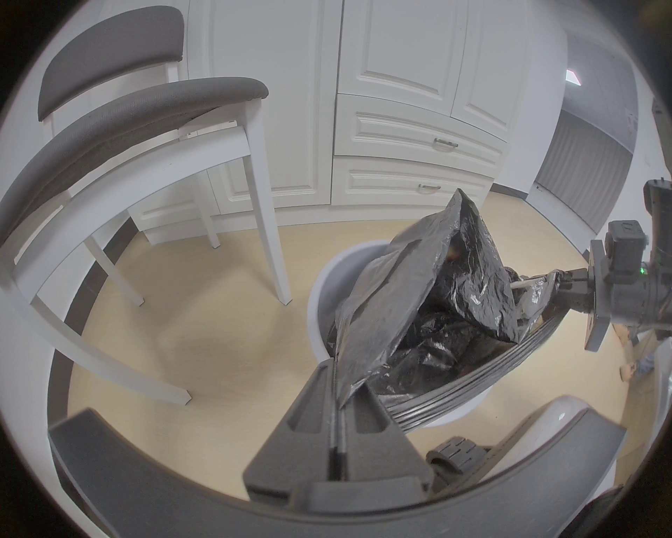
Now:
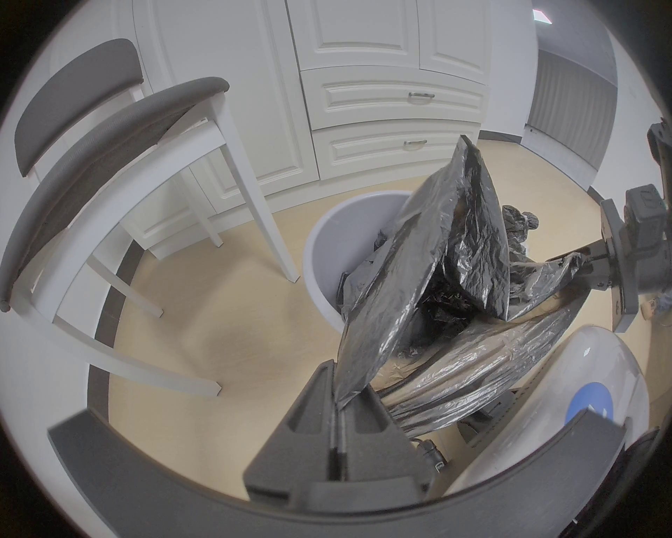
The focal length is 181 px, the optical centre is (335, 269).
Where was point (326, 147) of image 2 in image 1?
[344, 174]
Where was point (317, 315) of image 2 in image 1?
[303, 344]
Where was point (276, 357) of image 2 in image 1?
[254, 379]
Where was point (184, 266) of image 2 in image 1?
[175, 258]
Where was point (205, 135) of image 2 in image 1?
[231, 140]
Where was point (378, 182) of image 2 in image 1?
[386, 217]
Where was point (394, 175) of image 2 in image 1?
[402, 214]
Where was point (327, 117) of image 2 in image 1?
[351, 145]
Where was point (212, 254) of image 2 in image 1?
[206, 253]
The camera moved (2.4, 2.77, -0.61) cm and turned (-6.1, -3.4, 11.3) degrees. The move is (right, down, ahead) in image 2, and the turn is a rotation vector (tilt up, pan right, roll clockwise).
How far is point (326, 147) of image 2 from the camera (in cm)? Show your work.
Same point in image 1: (344, 174)
Lens distortion: too large to triangulate
Estimated depth: about 53.4 cm
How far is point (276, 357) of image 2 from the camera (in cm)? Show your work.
Same point in image 1: (254, 379)
Lens distortion: too large to triangulate
Estimated depth: about 35.8 cm
